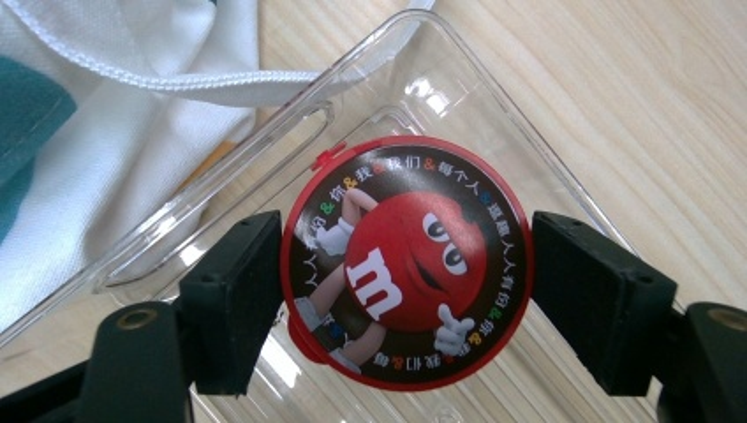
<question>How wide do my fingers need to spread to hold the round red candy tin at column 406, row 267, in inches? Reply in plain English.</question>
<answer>The round red candy tin at column 406, row 267 measures 2.0 inches across.</answer>
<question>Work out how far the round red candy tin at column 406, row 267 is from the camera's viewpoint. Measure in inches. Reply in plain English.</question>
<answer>The camera sees the round red candy tin at column 406, row 267 at a depth of 3.1 inches.</answer>
